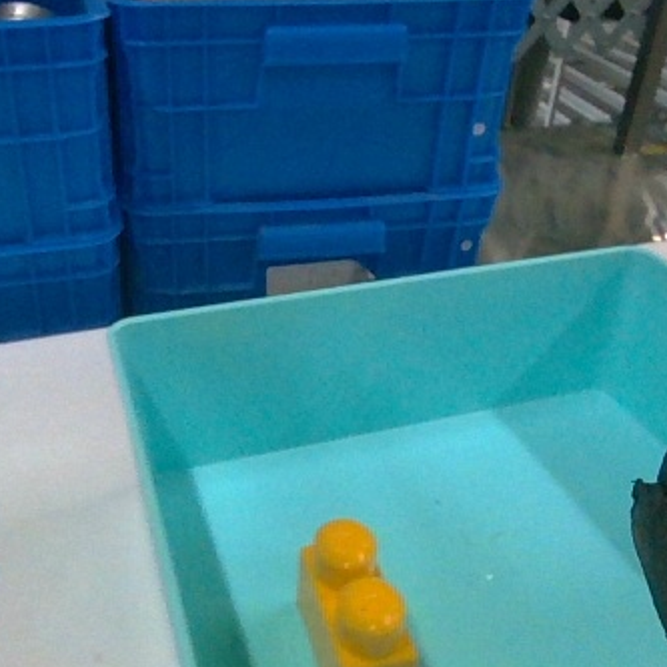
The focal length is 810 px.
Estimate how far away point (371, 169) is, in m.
0.650
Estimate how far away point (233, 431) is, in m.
0.446
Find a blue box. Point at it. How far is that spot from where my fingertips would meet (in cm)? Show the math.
Where the fingertips would meet: at (321, 471), depth ≈ 10.0 cm
Blue box: at (301, 97), depth ≈ 60.7 cm
Ahead = object depth − fingertip depth = 60.7 − 10.0 = 50.7 cm
Right of the fingertips ≈ 2.9 cm
Down from the fingertips ≈ -16.6 cm
Distance = √(ahead² + right² + down²) = √(50.7² + 2.9² + (-16.6)²) = 53.4 cm
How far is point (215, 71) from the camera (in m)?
0.585
